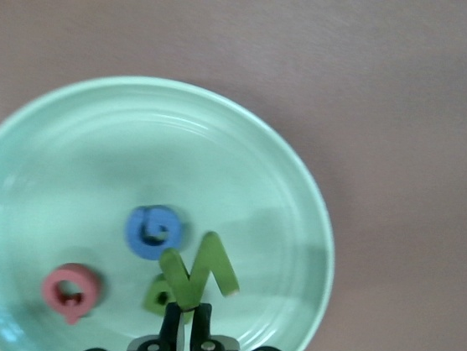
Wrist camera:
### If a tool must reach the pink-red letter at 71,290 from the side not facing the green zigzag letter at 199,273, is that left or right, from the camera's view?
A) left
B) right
A)

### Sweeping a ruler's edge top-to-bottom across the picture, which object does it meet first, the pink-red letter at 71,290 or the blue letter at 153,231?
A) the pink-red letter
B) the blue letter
B)

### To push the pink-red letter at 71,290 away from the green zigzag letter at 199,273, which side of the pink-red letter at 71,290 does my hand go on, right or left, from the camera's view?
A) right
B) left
A)

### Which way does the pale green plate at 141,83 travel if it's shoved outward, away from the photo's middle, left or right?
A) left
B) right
A)

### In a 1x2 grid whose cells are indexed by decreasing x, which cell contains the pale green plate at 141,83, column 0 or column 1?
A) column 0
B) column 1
B)

